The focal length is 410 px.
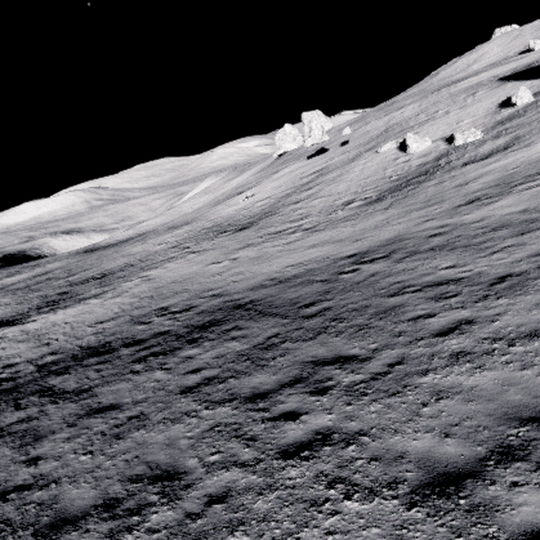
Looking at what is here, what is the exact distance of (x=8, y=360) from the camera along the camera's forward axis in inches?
739

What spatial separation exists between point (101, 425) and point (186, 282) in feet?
47.3

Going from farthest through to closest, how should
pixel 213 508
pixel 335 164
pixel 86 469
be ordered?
pixel 335 164
pixel 86 469
pixel 213 508

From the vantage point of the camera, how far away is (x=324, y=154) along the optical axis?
53.9 meters

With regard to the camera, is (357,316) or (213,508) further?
(357,316)

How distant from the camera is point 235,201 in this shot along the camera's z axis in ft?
173

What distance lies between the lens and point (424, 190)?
891 inches

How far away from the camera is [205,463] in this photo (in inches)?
257

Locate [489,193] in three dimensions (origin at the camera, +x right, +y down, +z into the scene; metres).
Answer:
(8.59, -2.90, 17.12)

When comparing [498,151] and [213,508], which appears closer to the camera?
[213,508]

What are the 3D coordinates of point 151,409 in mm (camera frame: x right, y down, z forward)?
(-2765, 3246, 9158)

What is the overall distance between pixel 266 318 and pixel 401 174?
65.1 ft

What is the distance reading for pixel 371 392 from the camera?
7.15 m

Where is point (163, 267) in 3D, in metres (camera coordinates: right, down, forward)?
(-8.27, -0.09, 31.39)

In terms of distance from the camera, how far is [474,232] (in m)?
13.7

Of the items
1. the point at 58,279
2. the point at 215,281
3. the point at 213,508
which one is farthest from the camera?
the point at 58,279

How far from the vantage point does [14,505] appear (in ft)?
22.6

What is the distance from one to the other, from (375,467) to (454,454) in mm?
1001

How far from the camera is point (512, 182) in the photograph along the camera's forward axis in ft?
56.8

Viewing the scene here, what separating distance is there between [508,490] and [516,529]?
0.51 metres

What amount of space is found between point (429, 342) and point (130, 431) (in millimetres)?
6459

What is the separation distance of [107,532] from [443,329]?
709cm

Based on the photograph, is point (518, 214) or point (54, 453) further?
point (518, 214)
